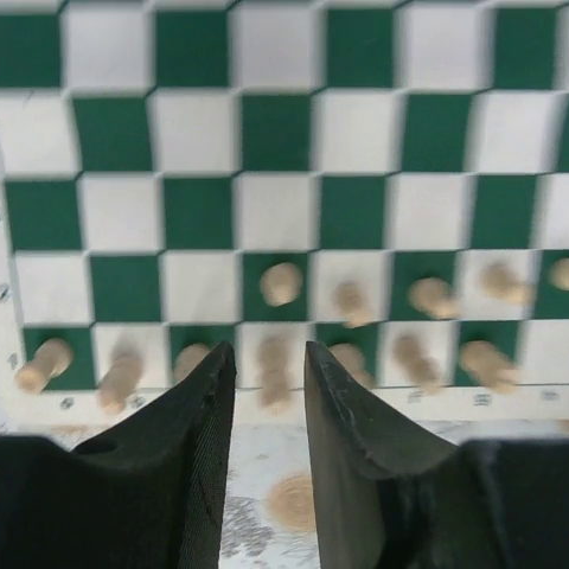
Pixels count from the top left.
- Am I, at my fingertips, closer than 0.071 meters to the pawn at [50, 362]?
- no
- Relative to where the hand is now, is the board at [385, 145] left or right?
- right
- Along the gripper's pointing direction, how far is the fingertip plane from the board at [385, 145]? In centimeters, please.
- around 12.3 centimeters
